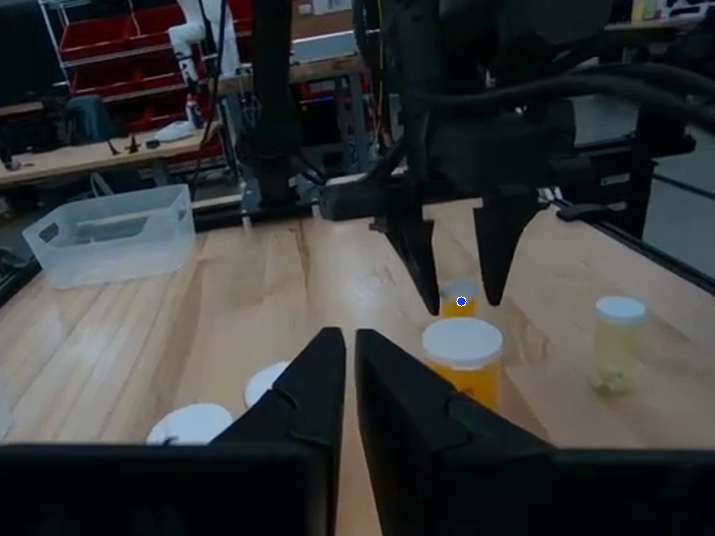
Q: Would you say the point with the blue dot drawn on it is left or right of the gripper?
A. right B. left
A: A.
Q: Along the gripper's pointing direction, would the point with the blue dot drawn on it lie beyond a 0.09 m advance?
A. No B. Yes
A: B.
